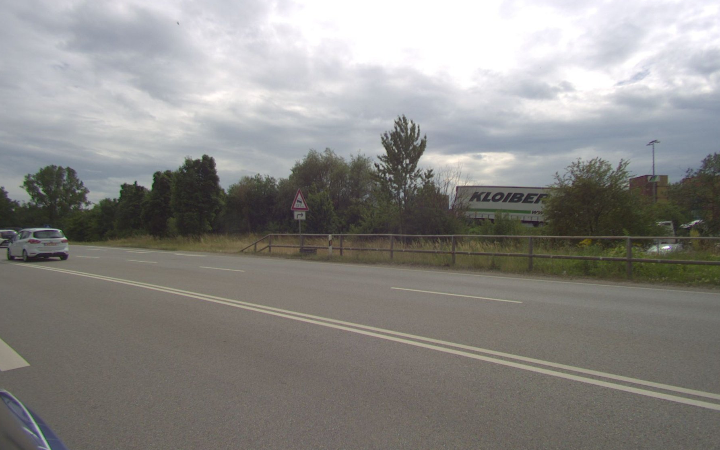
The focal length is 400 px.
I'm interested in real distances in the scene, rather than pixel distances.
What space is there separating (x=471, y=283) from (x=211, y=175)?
108 ft

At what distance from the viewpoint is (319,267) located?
14894mm

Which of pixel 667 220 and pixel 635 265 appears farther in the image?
pixel 667 220

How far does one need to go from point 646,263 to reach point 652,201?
26.9ft

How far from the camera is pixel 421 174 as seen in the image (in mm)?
28365

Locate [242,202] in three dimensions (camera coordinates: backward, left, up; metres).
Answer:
(-46.18, 13.59, 2.55)

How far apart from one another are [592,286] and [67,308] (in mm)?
11298

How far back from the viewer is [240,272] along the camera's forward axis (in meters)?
13.8

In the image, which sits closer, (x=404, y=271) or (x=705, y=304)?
(x=705, y=304)

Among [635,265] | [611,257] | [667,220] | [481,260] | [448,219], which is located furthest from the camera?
[448,219]

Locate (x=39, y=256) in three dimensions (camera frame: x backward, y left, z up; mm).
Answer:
(-17272, 14023, -1342)

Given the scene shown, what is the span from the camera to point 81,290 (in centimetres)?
970

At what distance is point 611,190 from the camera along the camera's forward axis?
18.4 meters

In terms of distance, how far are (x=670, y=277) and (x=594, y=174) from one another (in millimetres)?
9699

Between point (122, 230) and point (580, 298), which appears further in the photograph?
point (122, 230)

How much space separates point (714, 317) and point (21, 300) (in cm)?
1294

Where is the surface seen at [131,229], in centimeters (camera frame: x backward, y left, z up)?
(-5292, 3055, -54)

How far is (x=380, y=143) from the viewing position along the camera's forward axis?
27.8 m

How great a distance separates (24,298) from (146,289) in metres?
2.39

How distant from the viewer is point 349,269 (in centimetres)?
1442

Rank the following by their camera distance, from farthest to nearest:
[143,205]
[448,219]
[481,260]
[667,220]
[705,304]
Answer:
[143,205] → [448,219] → [667,220] → [481,260] → [705,304]

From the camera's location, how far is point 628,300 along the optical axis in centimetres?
805

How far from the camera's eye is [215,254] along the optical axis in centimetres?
2469
